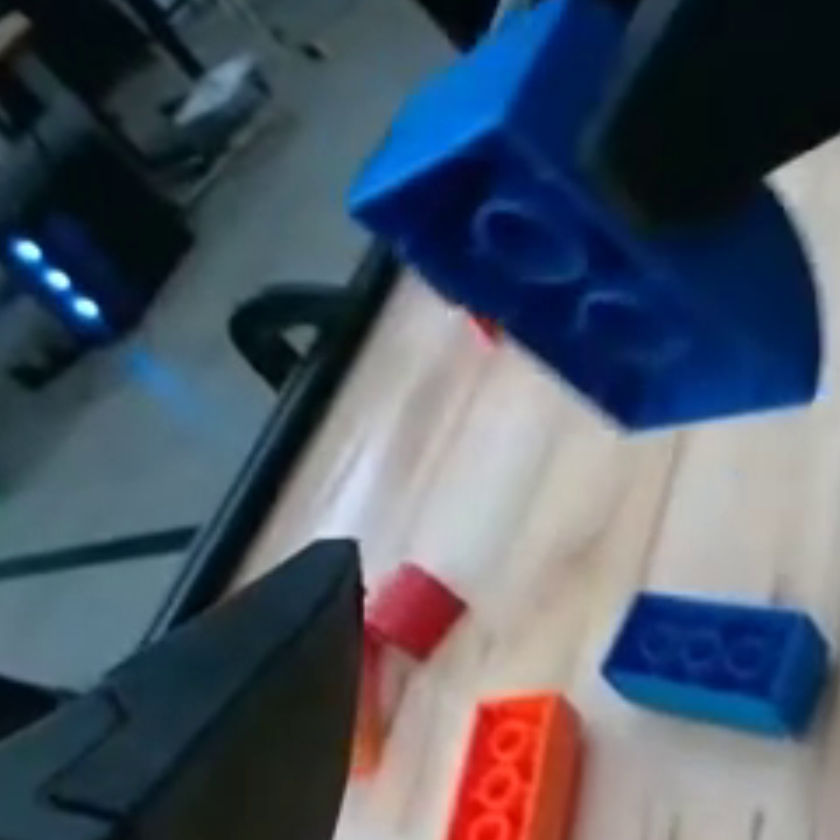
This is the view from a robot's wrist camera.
### How wide is the blue block at (719, 663) from the gripper's point of view, in meters?
That'd be about 0.034m.

### Figure out the length of the blue block at (719, 663). [meters]
0.067m.

### Find the depth of the blue block at (719, 663). [meters]
Close to 0.347m.

